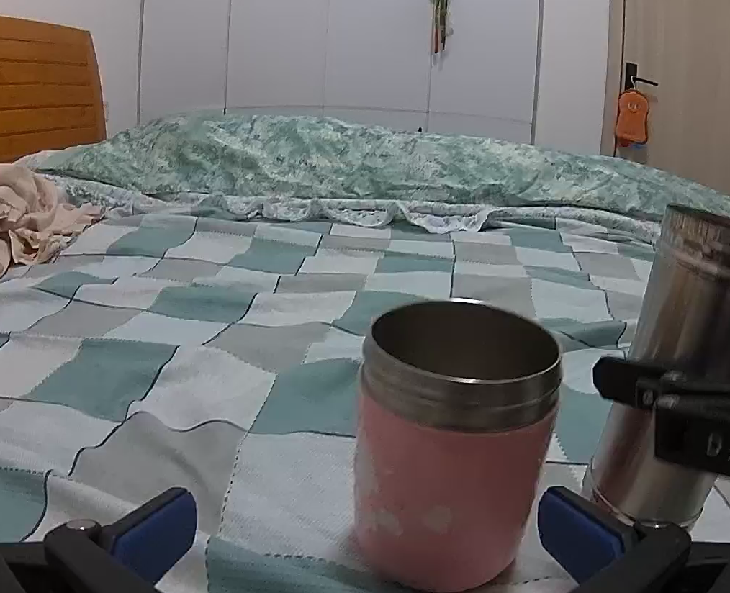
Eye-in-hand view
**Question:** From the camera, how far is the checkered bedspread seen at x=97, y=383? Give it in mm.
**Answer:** 372

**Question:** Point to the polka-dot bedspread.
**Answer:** No polka-dot bedspread in this image

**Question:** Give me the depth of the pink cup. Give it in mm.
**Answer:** 180

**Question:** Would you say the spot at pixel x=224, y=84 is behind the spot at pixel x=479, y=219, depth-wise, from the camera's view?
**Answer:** Yes

